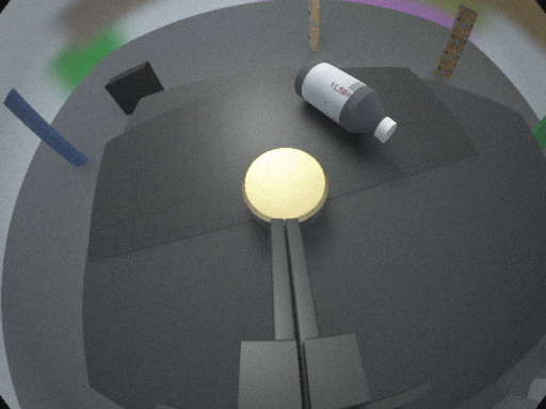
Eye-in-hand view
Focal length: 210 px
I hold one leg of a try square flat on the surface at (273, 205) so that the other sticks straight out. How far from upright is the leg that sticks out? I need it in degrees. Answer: 0
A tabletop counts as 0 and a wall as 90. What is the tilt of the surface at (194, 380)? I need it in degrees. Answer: 0
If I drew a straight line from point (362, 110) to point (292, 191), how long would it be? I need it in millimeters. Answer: 125
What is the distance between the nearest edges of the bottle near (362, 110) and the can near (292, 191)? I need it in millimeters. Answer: 66
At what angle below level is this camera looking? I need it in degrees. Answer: 67
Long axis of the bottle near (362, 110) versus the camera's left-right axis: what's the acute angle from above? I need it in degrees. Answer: 53
